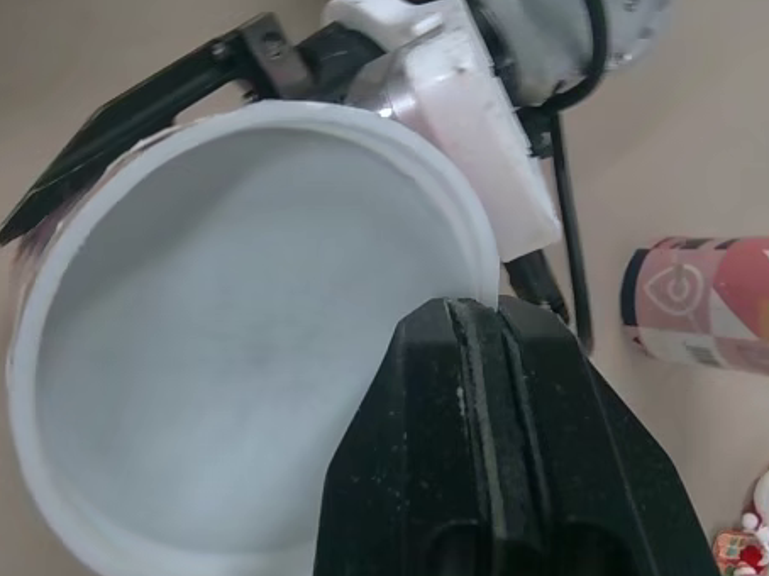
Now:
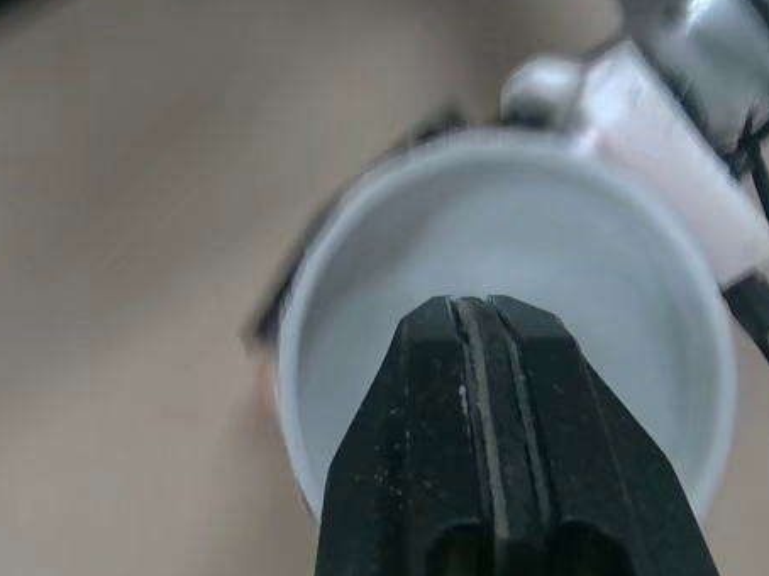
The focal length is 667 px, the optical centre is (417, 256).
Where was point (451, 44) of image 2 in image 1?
out of view
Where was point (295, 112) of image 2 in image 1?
out of view
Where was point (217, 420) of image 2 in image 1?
out of view
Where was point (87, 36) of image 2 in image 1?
out of view
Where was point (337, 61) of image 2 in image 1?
out of view
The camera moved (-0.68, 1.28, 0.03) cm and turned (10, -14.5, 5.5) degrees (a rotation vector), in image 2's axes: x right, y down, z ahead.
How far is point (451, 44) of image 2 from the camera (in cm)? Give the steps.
Match in image 1: out of view, so can't triangulate
Depth by eye: about 24.6 cm
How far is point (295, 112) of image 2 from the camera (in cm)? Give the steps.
Match in image 1: out of view, so can't triangulate
Depth by eye: about 22.4 cm
